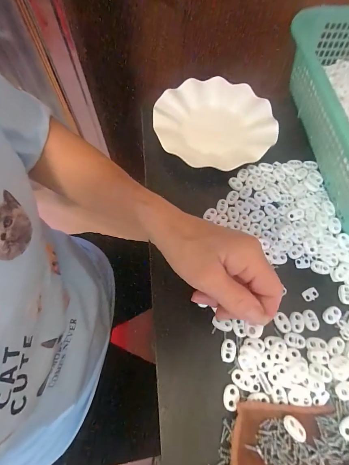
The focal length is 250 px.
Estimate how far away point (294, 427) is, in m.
0.232
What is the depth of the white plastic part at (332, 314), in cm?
28.5
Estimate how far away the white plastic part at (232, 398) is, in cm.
25.0
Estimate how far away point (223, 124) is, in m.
0.375
